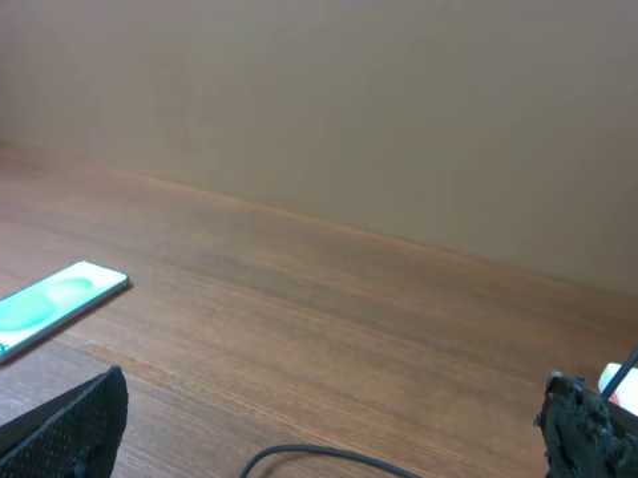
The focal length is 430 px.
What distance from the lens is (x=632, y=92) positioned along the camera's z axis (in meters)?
0.469

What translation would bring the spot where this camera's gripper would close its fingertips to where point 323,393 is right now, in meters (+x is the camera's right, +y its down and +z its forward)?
(0.000, 0.089, 0.249)

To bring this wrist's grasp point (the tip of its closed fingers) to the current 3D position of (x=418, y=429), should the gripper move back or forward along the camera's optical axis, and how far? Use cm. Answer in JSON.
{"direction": "forward", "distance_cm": 22.6}

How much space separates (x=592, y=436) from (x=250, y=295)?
1.322ft

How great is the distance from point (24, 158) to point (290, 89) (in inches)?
19.95

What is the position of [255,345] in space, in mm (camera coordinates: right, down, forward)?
(-56, 95, 387)

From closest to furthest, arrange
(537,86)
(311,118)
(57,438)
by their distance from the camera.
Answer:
1. (57,438)
2. (537,86)
3. (311,118)

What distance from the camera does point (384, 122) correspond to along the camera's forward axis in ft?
1.913

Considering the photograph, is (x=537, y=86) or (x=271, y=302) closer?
(x=271, y=302)

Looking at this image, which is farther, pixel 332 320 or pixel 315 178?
pixel 315 178

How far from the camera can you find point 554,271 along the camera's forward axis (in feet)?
1.883

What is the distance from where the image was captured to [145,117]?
2.374 ft

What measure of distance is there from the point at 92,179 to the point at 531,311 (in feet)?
2.227

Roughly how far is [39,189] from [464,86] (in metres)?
0.623

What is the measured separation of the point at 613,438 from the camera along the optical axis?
0.070 metres

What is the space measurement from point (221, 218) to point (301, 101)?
0.203m

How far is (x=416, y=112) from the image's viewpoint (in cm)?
56.2

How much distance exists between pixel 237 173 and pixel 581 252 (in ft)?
1.692

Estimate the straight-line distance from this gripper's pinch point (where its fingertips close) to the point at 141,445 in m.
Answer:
0.249

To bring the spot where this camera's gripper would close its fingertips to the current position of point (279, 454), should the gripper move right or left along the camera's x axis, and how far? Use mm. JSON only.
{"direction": "left", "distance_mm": 30}

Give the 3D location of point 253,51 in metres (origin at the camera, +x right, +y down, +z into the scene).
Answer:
(-0.093, -0.267, 0.613)

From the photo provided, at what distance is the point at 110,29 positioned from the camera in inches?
26.85

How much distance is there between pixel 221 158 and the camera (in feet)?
2.298

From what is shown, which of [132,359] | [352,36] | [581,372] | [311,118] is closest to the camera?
[132,359]

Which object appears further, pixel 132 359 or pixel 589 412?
pixel 132 359

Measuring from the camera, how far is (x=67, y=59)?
734 mm

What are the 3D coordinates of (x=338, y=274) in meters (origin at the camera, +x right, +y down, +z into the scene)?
(0.024, 0.042, 0.520)
